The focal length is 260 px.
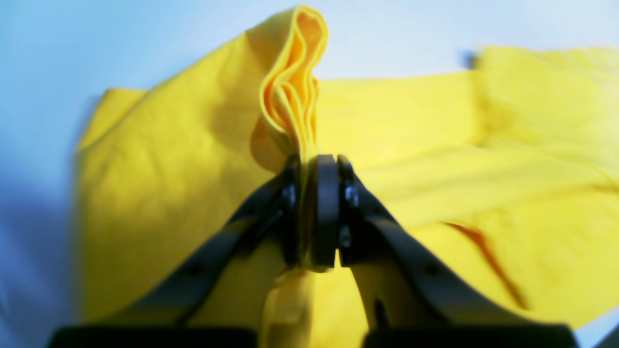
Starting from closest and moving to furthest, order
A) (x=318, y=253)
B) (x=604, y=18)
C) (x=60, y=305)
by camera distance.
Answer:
(x=318, y=253)
(x=60, y=305)
(x=604, y=18)

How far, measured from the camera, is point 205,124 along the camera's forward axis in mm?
151

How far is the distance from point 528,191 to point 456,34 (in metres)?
0.13

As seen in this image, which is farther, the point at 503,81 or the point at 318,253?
the point at 503,81

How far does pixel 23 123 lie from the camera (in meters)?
0.15

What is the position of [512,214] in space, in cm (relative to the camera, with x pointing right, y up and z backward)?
(13.9, -2.7, -18.3)

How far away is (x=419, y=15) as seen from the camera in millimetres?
196

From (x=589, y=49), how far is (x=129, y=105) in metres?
0.35

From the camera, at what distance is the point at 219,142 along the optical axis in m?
0.15

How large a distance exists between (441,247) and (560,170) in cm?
10.9

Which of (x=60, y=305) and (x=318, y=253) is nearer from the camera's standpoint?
(x=318, y=253)

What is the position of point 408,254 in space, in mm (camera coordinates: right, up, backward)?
(24, -20, -67)

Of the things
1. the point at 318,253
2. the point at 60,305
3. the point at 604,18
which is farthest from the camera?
the point at 604,18

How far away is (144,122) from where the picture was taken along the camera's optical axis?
15.4 cm

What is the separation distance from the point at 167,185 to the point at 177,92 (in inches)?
2.19

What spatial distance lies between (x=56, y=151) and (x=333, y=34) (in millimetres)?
191

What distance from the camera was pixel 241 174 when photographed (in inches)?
5.92

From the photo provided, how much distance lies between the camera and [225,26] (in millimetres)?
178

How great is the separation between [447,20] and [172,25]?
197 mm

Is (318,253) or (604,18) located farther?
(604,18)

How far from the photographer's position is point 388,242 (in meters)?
0.07

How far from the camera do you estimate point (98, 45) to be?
166mm

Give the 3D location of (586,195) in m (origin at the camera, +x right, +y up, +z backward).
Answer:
(0.203, -0.014, -0.192)
